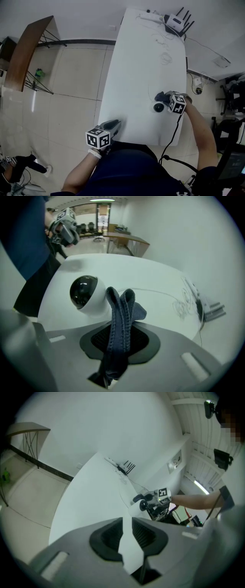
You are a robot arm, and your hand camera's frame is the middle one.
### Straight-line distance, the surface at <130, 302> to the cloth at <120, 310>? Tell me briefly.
Roughly 0.9 in.

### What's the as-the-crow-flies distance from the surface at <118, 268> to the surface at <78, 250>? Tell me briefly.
That's roughly 118.3 in.

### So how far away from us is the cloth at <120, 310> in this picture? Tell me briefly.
It's about 3.4 in away.

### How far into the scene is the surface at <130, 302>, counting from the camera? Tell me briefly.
Roughly 3.8 in from the viewpoint.

